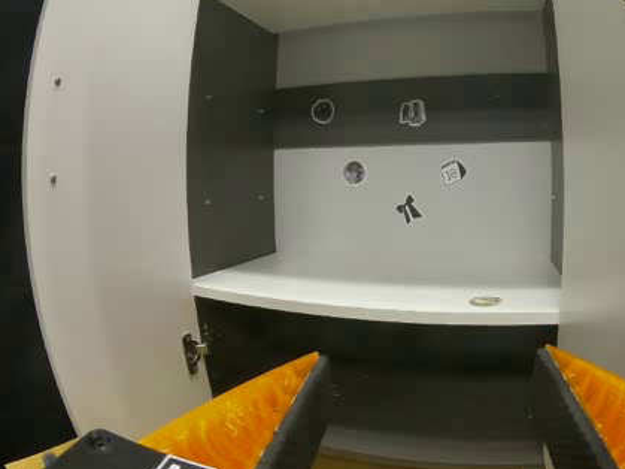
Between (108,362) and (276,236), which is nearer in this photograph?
(108,362)

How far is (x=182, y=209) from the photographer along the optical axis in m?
0.574

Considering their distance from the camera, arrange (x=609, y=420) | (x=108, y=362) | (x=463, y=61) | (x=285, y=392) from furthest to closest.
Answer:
(x=463, y=61) > (x=108, y=362) > (x=285, y=392) > (x=609, y=420)

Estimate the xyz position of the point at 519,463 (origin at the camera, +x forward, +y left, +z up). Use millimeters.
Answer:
(395, -206, -296)

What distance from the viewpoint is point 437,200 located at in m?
0.692

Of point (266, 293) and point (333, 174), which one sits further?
point (333, 174)

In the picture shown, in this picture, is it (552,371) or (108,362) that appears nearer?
(552,371)

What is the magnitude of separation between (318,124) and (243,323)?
397 millimetres

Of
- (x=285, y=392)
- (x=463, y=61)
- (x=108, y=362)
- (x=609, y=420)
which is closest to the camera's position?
(x=609, y=420)

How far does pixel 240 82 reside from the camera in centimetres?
66.8

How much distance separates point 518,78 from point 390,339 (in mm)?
530

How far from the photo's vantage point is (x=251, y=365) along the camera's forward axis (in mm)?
727

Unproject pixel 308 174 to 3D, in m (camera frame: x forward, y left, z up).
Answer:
(0.791, 0.009, 0.119)

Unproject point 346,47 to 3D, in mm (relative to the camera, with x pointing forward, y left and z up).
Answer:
(715, -46, 362)

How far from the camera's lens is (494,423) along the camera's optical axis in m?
0.506

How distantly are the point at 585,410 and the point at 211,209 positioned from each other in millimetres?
591

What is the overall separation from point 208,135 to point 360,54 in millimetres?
307

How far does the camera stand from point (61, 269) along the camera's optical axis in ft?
1.251

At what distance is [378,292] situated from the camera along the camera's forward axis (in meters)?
0.539

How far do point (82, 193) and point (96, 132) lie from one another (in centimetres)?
7.1

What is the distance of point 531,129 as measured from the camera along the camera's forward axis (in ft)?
1.969

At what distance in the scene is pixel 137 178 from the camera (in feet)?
1.596

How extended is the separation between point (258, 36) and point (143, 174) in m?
0.365
